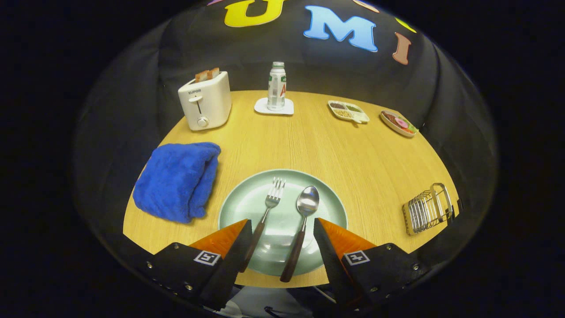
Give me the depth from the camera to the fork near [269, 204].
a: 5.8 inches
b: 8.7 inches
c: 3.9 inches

b

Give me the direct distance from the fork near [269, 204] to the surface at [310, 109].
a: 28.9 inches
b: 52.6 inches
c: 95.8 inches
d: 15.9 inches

d

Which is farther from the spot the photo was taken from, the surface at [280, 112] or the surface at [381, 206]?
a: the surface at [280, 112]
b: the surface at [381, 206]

a

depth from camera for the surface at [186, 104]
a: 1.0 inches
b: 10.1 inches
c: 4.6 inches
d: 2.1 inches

b

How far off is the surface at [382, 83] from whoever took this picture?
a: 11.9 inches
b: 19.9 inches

b

